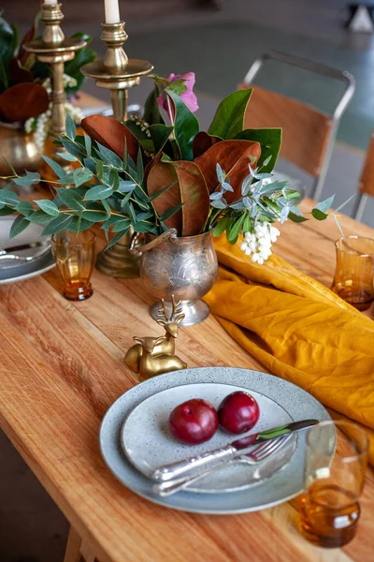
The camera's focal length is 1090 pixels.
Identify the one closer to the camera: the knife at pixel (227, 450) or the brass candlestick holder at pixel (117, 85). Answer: knife
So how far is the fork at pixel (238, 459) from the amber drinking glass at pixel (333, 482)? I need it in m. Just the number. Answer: 0.12
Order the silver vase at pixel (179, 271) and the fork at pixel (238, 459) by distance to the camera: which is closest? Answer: fork
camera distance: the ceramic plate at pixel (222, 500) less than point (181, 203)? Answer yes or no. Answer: Yes.
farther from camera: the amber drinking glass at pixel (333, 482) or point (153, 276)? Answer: point (153, 276)
